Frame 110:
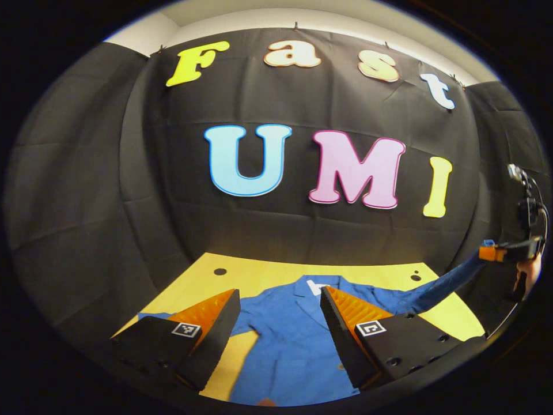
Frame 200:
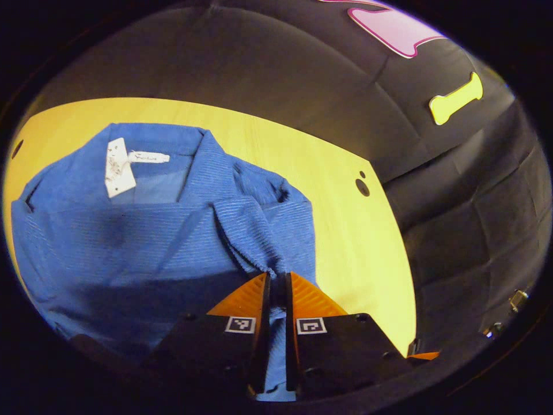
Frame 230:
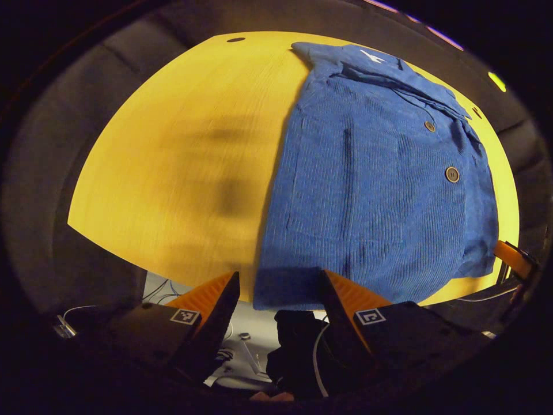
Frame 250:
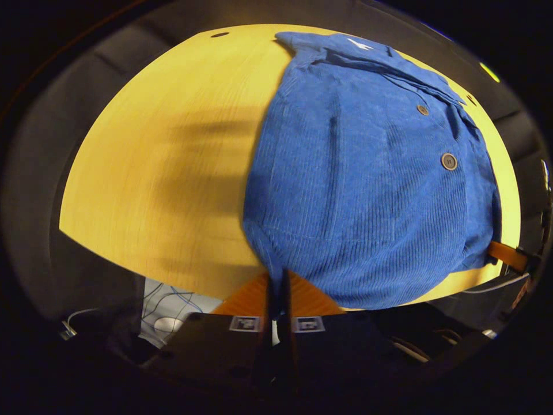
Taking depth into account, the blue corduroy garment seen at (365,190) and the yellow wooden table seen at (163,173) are 20 centimeters apart.
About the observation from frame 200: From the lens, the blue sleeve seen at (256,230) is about 16 centimeters away.
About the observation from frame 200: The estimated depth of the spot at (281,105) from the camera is 29 centimeters.
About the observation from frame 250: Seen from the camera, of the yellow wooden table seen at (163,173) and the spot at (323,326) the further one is the yellow wooden table seen at (163,173).
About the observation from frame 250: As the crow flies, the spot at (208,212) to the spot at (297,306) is 12 centimeters.
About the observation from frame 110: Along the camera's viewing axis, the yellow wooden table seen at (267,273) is 72 centimeters out.
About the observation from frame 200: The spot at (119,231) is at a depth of 12 centimeters.
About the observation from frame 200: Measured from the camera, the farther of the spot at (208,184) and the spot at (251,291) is the spot at (208,184).
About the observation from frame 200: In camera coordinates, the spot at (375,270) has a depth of 30 centimeters.
